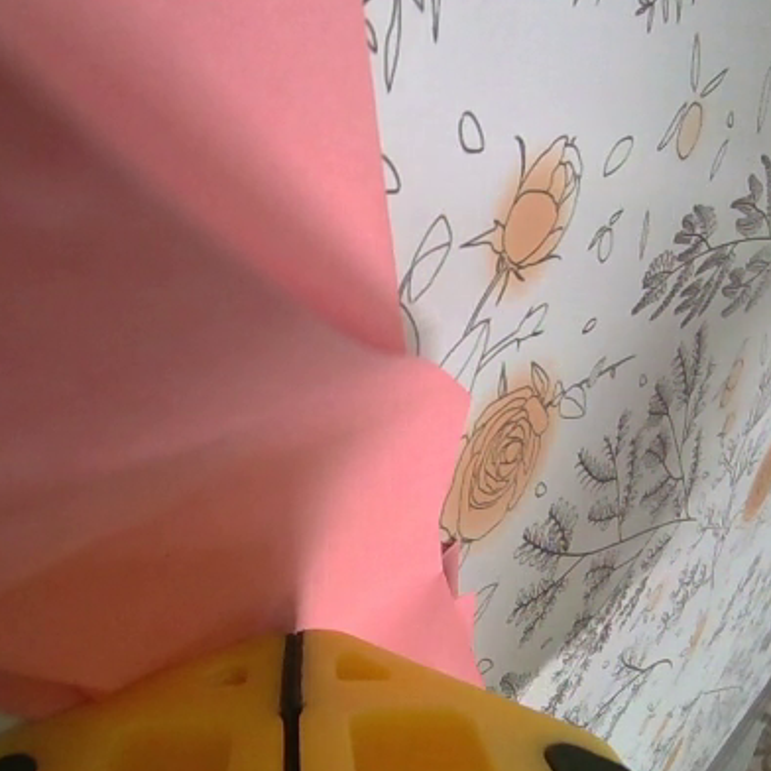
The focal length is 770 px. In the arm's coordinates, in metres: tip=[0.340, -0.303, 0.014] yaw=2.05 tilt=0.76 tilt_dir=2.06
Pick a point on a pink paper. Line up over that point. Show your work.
Pink paper: at (30, 305)
Going straight down, the gripper lands at: (279, 659)
Offset right in the picture ~ -0.026 m
Offset up in the picture ~ 0.053 m
Picture right, in the arm's axes = (cos(yaw), sin(yaw)) = (cos(2.05), sin(2.05)) = (-0.461, 0.887)
Picture up, in the arm's axes = (-sin(yaw), cos(yaw)) = (-0.887, -0.461)
Move = offset right * picture right + offset up * picture up = -0.026 * (-0.461, 0.887) + 0.053 * (-0.887, -0.461) = (-0.035, -0.047) m
Goal = tip + move = (0.340, -0.303) + (-0.035, -0.047) = (0.305, -0.350) m
Distance to move = sqrt((-0.035)**2 + (-0.047)**2) = 0.059 m
Already lined up (within 0.02 m)? 0.059 >= 0.02, so no
